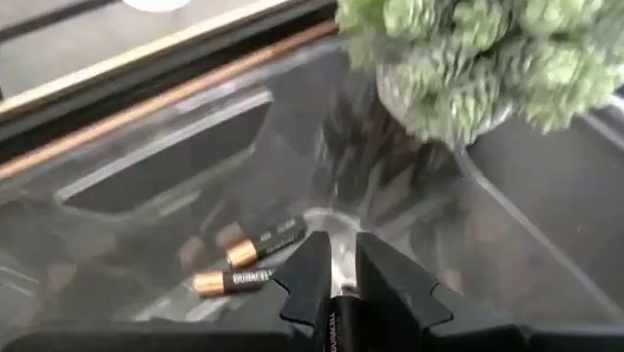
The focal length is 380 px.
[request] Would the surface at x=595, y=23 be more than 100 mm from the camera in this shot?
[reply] Yes.
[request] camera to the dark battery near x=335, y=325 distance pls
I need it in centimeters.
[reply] 8.0
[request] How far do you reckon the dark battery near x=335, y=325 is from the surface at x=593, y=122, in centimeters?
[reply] 28.9
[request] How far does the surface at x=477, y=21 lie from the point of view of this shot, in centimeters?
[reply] 15.9
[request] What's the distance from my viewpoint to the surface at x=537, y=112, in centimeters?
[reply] 17.9
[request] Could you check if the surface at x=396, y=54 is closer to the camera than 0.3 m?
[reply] Yes.
